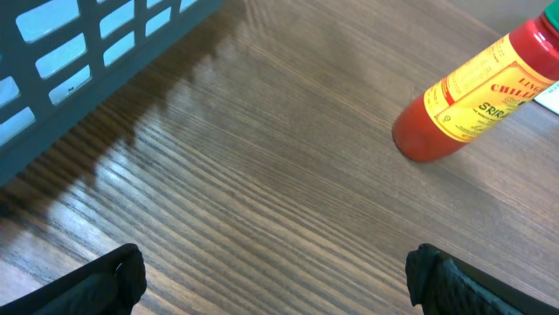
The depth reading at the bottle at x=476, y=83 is 21.0 centimetres.
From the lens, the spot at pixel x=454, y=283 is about 7.5 centimetres away.
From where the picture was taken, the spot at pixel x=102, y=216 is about 17.3 centimetres away.
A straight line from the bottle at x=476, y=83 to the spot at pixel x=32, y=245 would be 30.7 centimetres long.
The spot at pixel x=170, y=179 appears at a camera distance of 19.7 centimetres.
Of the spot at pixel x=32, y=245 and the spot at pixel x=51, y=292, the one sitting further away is the spot at pixel x=32, y=245.
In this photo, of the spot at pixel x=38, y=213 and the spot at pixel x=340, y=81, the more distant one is the spot at pixel x=340, y=81.
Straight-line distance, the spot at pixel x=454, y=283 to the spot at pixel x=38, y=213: 20.7 centimetres.
